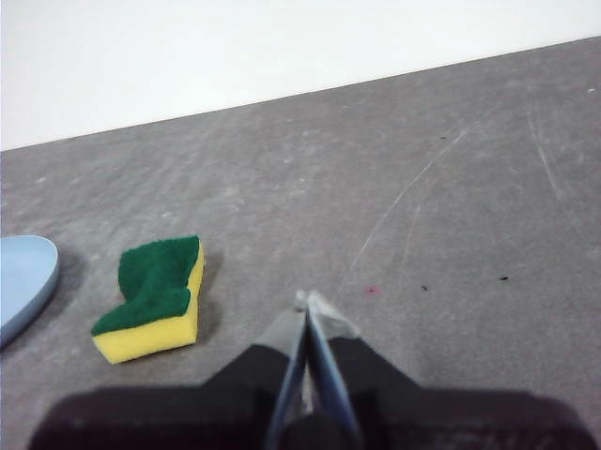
camera to the sponge distance pls
Report lengths in centimeters. Write 'n/a' for anything that's not in the picture. -> Roughly 29.8 centimetres.
Tell me the distance from the viewpoint to the surface at (312,186). Report lengths in centimeters. -> Roughly 46.0 centimetres.
